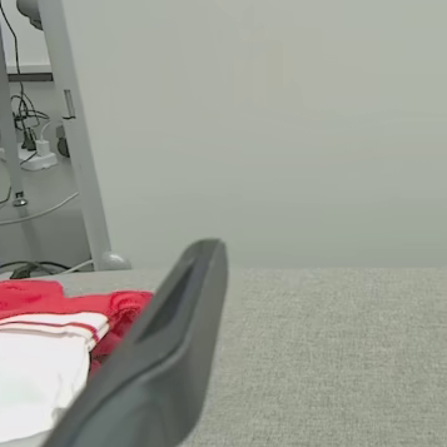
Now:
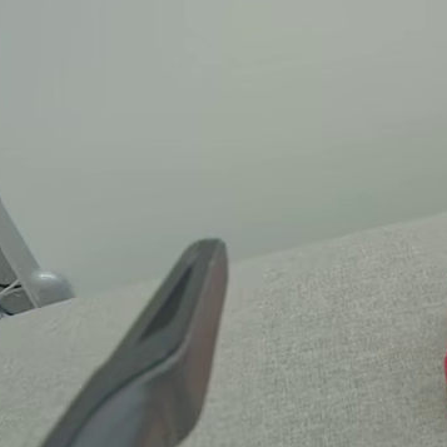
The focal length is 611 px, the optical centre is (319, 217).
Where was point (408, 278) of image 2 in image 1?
[427, 303]
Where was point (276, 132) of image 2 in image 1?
[342, 175]
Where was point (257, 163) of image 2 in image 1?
[320, 198]
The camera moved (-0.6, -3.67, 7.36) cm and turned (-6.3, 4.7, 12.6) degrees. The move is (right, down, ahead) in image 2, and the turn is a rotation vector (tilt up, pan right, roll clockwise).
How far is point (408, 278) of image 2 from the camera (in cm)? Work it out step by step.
Same point in image 1: (427, 303)
Lens distortion: small
With the camera's turn undone = (427, 303) rotated by (6.3, -4.7, -12.6) degrees = (384, 216)
Shift in y = 216 - 278 = -62 px
Pixels from centre = 216 - 217 = -1 px
Depth = (focal length · move down - pixels from centre · move ahead) / shift = (611 · (-3.67) - (-1) · 7.36) / (-62) = (-2242.37 - (-7.36)) / (-62) = -2235.01 / (-62) = 36.0 cm
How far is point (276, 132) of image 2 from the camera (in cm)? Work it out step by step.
Same point in image 1: (342, 175)
Lens distortion: small
With the camera's turn undone = (342, 175) rotated by (6.3, -4.7, -12.6) degrees = (275, 109)
Shift in y = 109 - 132 = -23 px
Pixels from centre = 109 - 217 = -108 px
Depth = (focal length · move down - pixels from centre · move ahead) / shift = (611 · (-3.67) - (-108) · 7.36) / (-23) = (-2242.37 - (-794.88)) / (-23) = -1447.49 / (-23) = 62.9 cm
